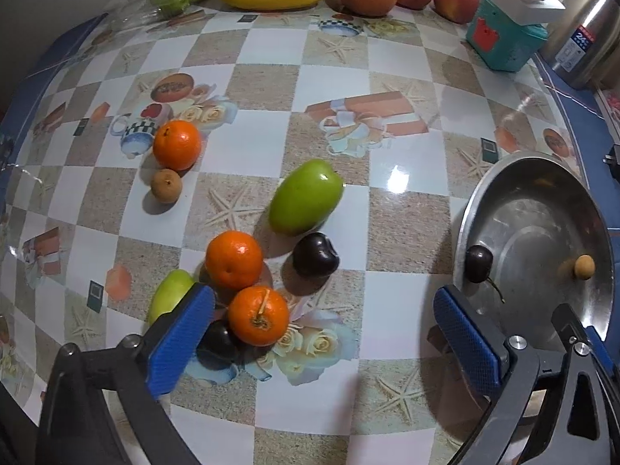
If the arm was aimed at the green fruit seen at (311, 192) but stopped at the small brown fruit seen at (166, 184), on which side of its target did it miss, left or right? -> left
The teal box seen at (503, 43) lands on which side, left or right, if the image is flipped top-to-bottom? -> right
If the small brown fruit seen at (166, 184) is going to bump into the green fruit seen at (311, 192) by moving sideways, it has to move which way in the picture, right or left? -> right
